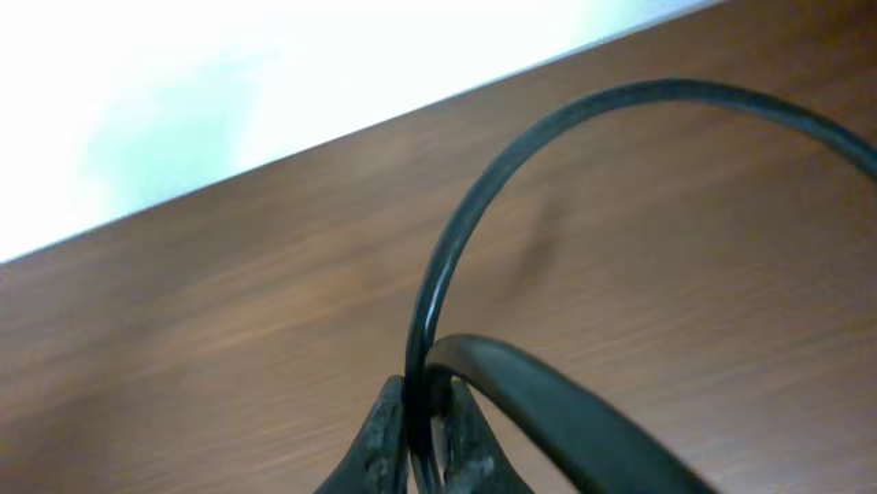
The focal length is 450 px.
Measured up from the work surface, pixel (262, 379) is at 0.000 m.
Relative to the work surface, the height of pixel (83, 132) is 0.110 m.
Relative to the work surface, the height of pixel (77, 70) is 0.153 m.
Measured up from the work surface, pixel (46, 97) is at 0.144 m.
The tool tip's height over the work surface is 0.233 m.
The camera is 0.332 m above the work surface.
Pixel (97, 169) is 0.071 m above the work surface.
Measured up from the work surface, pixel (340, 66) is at 0.080 m.
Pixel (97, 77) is 0.145 m above the work surface.
